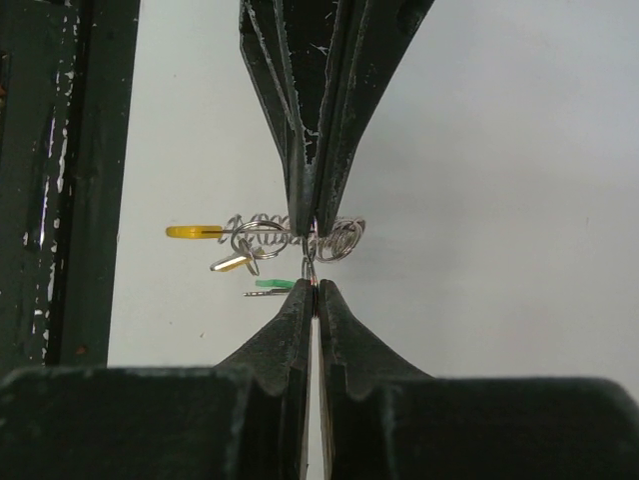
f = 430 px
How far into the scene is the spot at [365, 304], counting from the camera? 40.7 cm
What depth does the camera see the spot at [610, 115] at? 55.0 cm
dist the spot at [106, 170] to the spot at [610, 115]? 59.5 cm
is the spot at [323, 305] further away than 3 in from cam Yep
